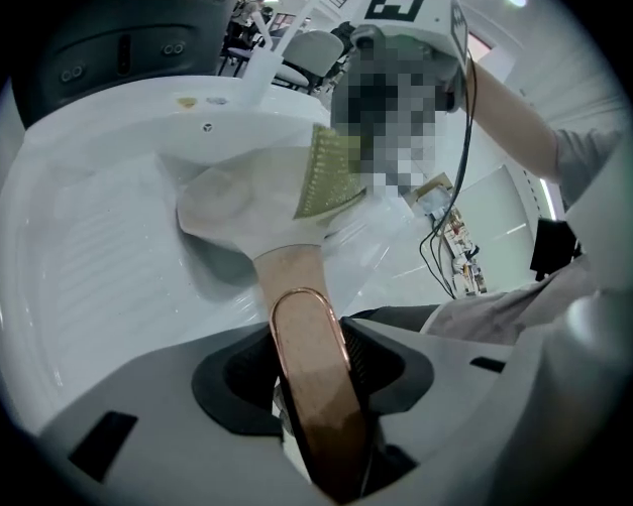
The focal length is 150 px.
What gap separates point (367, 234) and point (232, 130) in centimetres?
32.8

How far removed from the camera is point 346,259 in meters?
0.194

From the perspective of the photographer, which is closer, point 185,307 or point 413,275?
point 185,307

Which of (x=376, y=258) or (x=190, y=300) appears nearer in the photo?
(x=190, y=300)

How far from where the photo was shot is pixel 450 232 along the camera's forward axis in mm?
3210

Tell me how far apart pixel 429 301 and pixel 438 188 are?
2.509 meters

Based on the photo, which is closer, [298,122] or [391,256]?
[298,122]

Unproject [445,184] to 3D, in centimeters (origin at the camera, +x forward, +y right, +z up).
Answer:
(257.4, 282.7, 147.0)

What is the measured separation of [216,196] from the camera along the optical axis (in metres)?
0.262

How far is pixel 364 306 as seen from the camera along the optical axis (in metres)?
1.361

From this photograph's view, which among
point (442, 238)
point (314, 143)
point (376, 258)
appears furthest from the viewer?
point (442, 238)

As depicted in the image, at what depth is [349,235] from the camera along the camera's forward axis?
21.5cm

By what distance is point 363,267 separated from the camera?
7.93 inches

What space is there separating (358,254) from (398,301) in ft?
5.727

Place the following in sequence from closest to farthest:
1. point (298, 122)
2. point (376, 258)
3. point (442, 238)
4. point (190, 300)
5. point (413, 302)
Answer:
point (190, 300) → point (376, 258) → point (298, 122) → point (413, 302) → point (442, 238)

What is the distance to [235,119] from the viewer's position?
8.42 inches

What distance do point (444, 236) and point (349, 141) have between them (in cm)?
456.4

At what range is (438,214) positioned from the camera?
3.353 metres

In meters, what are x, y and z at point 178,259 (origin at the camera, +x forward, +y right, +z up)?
(0.122, -0.139, -0.008)

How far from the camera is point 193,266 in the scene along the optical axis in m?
0.127

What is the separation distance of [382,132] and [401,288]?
6.423 feet

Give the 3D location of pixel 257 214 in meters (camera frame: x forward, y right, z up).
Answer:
(0.298, -0.121, 0.080)

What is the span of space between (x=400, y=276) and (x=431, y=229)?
89.62 inches
